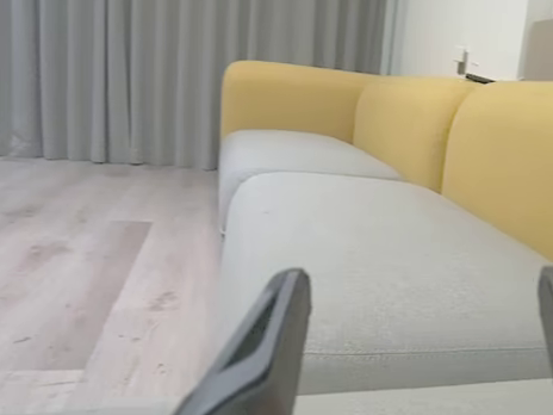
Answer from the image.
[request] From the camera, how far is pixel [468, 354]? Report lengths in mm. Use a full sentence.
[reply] The z-distance from the camera to pixel [468, 354] is 604 millimetres.
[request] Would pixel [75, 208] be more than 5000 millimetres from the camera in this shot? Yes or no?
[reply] No
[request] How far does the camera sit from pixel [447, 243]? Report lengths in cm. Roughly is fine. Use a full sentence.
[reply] In this image, the depth of pixel [447, 243] is roughly 91 centimetres.
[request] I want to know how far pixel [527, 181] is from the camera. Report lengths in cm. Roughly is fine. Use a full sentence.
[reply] Pixel [527, 181] is at a depth of 116 centimetres.
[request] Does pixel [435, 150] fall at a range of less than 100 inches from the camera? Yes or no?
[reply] Yes
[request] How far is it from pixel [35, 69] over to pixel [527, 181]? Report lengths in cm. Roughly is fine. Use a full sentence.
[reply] The distance of pixel [35, 69] from pixel [527, 181] is about 304 centimetres.
